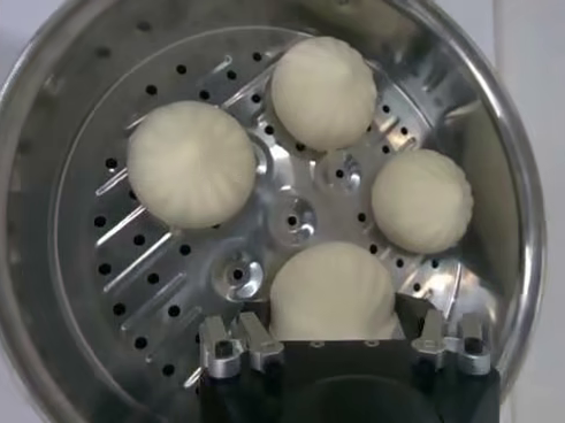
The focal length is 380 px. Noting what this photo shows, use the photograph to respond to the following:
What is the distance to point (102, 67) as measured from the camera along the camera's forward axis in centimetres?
22.6

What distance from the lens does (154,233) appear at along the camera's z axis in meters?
0.241

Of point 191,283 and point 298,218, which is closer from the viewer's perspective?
point 191,283

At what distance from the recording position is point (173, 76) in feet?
0.850

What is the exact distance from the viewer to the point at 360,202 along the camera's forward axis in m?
0.275

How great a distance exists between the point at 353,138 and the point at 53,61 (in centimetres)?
17.2

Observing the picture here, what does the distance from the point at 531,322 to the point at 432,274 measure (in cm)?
7.7

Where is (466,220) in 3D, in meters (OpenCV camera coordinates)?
(0.127, 0.006, 0.250)

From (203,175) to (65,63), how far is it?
8.1 centimetres

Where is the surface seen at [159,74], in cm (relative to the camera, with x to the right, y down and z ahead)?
(-7.9, -8.9, 25.6)

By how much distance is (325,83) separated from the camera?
232 millimetres

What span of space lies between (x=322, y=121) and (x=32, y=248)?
0.172 m

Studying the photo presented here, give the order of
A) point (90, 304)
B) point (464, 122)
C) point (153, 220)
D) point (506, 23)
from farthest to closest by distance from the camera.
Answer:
1. point (506, 23)
2. point (464, 122)
3. point (153, 220)
4. point (90, 304)

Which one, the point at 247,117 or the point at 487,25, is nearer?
the point at 247,117

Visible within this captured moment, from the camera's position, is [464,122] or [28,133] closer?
[28,133]

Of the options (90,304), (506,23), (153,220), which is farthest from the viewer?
(506,23)

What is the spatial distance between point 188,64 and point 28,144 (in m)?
0.117

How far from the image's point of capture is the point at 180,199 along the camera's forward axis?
0.209 m

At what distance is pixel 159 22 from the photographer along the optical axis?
23.4 cm

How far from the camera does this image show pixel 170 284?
23.8 centimetres

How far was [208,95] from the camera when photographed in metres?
0.267

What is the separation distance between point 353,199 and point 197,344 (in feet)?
0.469

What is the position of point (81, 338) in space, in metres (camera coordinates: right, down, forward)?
(-0.107, 0.068, 0.212)
